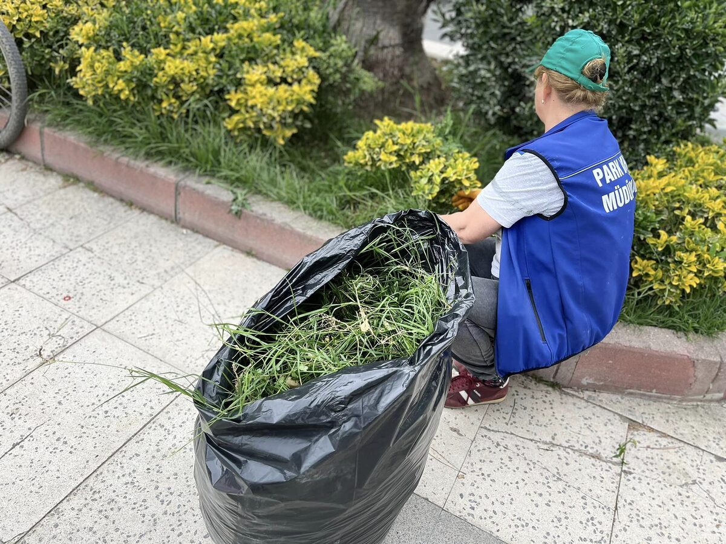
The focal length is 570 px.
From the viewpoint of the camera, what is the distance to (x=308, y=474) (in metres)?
1.36

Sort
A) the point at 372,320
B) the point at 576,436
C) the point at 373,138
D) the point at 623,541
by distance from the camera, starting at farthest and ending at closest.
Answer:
the point at 373,138 → the point at 576,436 → the point at 623,541 → the point at 372,320

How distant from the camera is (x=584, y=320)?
205 centimetres

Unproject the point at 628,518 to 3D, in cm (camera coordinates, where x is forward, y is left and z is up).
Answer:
(215, -99, -92)

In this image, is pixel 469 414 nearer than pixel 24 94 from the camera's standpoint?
Yes

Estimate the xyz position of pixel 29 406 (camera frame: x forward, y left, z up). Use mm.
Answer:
(2305, 1337, -540)

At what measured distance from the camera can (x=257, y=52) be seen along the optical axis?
11.3 ft

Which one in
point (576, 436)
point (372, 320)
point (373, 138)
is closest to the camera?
point (372, 320)

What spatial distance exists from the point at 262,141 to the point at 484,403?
84.3 inches

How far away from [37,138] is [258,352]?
2.99m

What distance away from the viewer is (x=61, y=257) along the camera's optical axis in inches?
123

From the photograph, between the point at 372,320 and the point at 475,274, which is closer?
the point at 372,320

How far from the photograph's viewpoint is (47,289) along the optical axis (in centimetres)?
290

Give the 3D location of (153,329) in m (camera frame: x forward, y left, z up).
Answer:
(2.76, 1.00, -0.27)

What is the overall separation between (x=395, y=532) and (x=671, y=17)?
106 inches

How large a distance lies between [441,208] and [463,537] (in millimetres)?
1571

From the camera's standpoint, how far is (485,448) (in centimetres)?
238

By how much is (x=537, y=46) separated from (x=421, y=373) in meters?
2.42

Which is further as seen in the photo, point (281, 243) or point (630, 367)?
point (281, 243)

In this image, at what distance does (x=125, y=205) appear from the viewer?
3611mm

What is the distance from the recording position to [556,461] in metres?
2.35

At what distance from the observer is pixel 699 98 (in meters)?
3.02

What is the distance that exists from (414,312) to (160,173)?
7.48 ft
